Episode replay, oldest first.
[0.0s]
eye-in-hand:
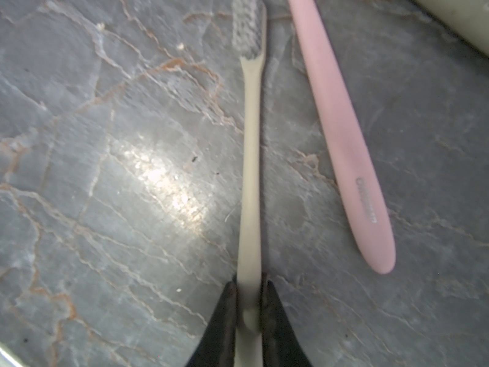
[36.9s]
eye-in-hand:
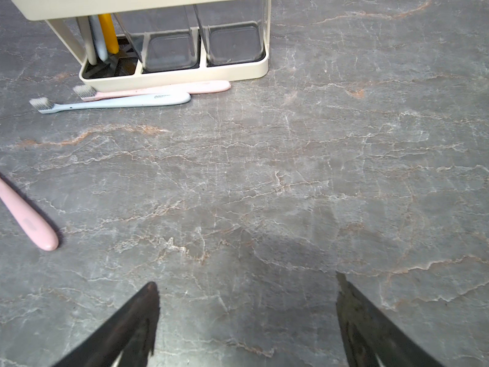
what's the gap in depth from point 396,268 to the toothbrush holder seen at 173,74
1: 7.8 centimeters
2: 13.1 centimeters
1: 7.8 centimeters
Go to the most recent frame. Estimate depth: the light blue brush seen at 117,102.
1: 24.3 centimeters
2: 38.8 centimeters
1: 24.3 centimeters
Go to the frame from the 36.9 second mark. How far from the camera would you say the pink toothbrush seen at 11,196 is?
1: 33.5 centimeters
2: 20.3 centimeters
2: 20.3 centimeters
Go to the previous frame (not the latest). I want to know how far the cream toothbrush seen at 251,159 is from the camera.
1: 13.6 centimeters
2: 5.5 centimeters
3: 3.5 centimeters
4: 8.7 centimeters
4: 8.7 centimeters
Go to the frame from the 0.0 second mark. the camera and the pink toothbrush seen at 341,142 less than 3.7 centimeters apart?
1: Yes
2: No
2: No
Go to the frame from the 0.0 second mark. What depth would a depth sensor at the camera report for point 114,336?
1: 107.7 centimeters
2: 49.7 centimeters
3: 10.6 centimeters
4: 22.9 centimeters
3: 10.6 centimeters
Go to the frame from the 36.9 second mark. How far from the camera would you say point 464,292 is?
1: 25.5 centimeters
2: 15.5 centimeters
2: 15.5 centimeters
